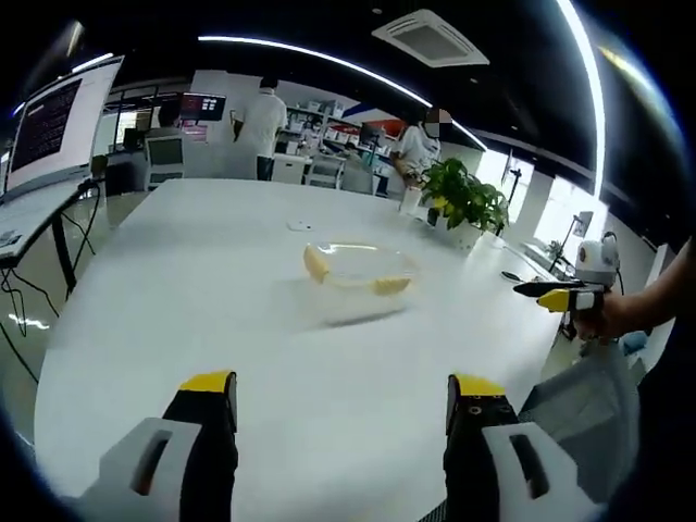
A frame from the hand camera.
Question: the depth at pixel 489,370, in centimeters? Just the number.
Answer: 28.4

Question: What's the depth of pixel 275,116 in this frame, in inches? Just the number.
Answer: 80.6

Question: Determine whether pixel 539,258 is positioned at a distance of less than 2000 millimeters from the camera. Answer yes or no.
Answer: No.

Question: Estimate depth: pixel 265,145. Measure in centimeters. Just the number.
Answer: 217.5

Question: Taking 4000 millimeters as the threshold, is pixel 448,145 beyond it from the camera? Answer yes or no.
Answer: Yes.

